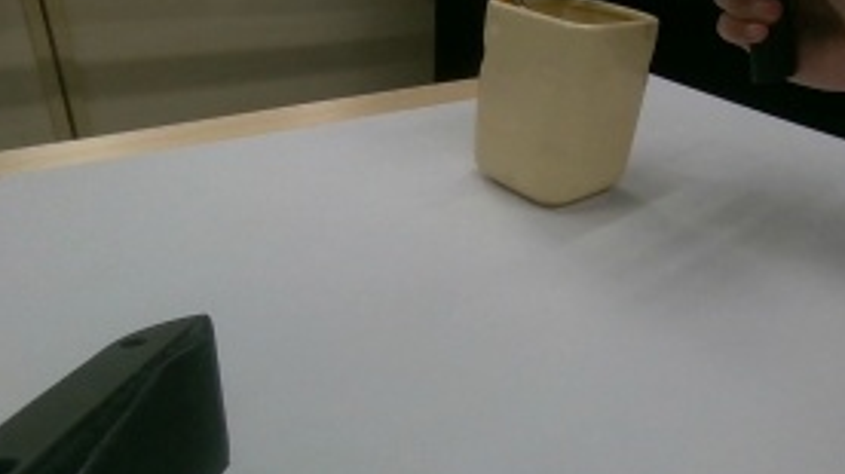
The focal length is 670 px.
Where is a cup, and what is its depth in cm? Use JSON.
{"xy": [567, 41], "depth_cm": 35.6}
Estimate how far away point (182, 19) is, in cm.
143.8
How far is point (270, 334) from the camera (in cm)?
28.3
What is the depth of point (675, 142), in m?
0.54
